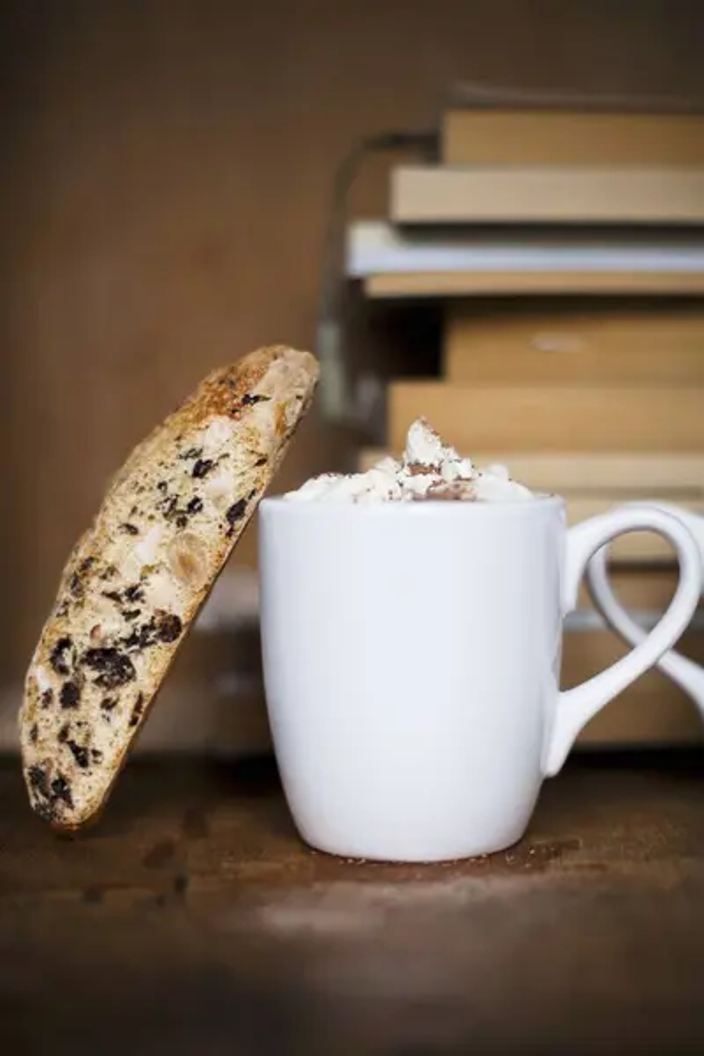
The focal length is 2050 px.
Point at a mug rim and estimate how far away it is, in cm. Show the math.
Location: (414, 506)
Opposite edges: (259, 506), (562, 506)
Size in the image = 562 - 259 = 303 px
Actual size ≈ 8.1 cm
Distance from the camera = focal length * actual size / size in the image = 2050 * 8.1 / 303 = 54.8 cm
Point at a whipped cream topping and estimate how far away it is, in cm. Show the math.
Location: (418, 477)
Opposite edges: (286, 495), (527, 488)
Size in the image = sqrt((527 - 286)^2 + (495 - 488)^2) = 241 px
Actual size ≈ 6.7 cm
Distance from the camera = focal length * actual size / size in the image = 2050 * 6.7 / 241 = 57.0 cm
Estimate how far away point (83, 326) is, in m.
0.739
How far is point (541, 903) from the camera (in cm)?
53.1
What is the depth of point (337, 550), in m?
0.550
